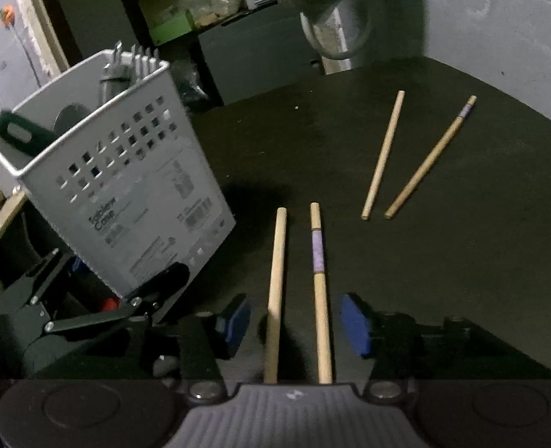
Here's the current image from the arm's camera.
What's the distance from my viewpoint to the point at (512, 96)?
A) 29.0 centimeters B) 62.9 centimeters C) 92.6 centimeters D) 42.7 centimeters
A) 29.0 centimeters
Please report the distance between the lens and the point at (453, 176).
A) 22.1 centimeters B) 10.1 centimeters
A) 22.1 centimeters
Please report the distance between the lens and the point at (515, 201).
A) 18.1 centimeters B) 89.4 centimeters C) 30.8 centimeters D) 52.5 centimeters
A) 18.1 centimeters
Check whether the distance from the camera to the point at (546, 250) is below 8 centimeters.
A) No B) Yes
A) No
